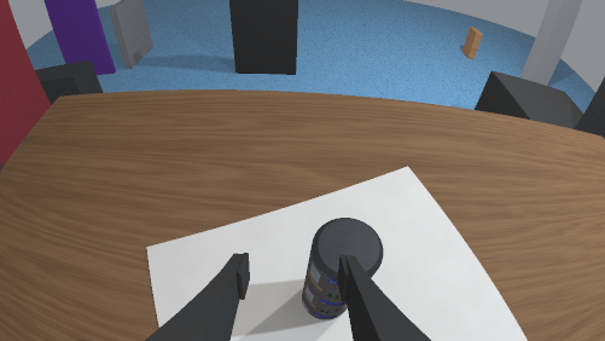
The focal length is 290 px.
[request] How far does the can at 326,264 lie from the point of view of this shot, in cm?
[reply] 18.8
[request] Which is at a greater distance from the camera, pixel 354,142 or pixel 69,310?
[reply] pixel 354,142
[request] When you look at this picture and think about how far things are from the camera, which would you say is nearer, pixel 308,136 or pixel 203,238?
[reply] pixel 203,238
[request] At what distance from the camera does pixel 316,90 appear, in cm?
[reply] 183.7
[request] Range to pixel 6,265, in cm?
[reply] 25.7
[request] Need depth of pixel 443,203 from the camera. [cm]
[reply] 39.3
